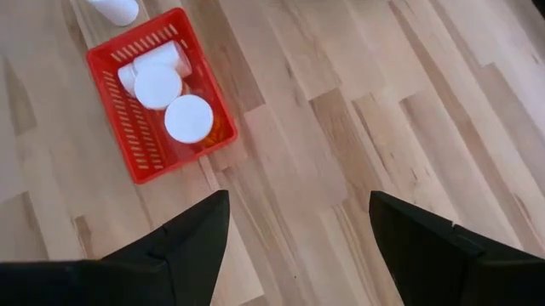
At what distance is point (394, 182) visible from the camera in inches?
11.83

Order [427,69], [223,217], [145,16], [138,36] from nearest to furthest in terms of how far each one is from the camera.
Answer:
1. [223,217]
2. [138,36]
3. [427,69]
4. [145,16]

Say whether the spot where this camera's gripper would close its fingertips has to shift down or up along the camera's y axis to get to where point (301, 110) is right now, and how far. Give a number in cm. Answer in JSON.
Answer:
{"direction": "up", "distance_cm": 6.9}

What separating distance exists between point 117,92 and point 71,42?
128 millimetres

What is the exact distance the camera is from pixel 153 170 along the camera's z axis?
29.5 centimetres

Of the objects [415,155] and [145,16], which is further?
[145,16]

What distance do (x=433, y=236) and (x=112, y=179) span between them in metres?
0.35

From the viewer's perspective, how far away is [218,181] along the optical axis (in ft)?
1.04

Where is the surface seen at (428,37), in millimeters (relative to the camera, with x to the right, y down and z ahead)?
(173, -132, 313)

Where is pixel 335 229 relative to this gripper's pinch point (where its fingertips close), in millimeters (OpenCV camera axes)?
(54, 64, 192)

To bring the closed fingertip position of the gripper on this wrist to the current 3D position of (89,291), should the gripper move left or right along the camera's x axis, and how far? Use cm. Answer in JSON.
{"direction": "left", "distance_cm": 3.6}

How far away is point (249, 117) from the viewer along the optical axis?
32.1cm

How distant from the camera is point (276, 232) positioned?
0.31 metres

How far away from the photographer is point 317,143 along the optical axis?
12.27 inches

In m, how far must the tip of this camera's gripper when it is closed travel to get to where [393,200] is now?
0.03

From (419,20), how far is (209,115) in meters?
0.26

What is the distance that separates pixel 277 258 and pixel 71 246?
0.806 ft

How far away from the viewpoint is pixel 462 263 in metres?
0.06

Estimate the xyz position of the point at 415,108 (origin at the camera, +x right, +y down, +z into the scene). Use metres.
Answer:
(0.154, -0.051, 0.306)

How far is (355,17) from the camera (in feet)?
1.06

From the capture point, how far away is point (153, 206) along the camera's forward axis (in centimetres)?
32.0

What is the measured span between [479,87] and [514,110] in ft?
0.14

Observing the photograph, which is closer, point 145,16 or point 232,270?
point 232,270

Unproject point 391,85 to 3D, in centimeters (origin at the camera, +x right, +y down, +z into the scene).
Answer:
(12.9, -7.7, 31.1)

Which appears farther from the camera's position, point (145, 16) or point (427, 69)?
point (145, 16)

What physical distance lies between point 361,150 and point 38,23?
0.44 m

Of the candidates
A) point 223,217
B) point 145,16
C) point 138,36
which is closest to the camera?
point 223,217
